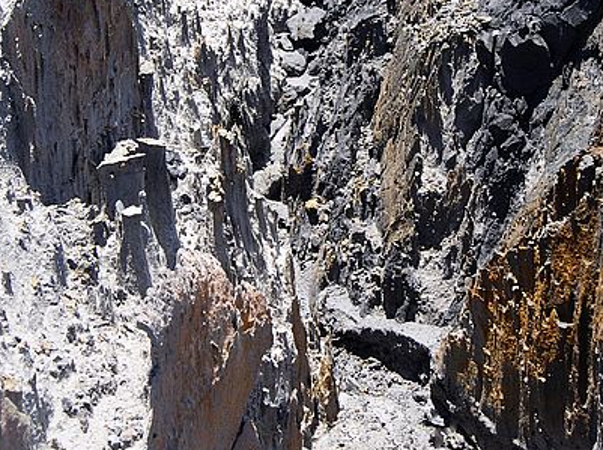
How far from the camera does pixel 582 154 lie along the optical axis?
971 inches

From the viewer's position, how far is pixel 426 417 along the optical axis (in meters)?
26.4

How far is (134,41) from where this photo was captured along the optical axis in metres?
24.2

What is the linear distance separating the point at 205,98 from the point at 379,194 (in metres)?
4.08

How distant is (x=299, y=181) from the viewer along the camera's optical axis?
1175 inches

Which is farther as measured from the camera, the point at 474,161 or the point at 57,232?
the point at 474,161

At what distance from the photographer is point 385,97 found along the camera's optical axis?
95.5 ft

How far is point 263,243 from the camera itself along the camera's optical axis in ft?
82.6

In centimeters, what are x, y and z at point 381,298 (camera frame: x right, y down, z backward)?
(139, 128, -2793)

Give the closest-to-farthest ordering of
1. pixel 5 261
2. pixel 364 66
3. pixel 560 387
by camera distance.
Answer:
pixel 5 261 → pixel 560 387 → pixel 364 66

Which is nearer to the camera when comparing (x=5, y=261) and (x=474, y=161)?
(x=5, y=261)

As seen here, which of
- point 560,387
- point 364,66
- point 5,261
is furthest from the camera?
point 364,66

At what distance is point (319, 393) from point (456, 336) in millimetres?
2472

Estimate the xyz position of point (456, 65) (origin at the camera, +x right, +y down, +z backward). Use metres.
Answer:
(2.70, -2.78, -27.80)

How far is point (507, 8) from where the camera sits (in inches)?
1073

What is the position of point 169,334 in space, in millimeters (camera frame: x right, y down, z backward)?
(-1734, 1438, -21208)

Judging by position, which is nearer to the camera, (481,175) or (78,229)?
(78,229)

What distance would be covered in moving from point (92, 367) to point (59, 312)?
2.82ft

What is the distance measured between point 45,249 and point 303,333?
5.57 meters

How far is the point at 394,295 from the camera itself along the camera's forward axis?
27.7 metres

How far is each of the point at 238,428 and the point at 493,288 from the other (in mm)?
5224

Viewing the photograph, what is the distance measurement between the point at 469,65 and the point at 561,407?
6455mm

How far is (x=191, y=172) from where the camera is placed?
78.0 feet
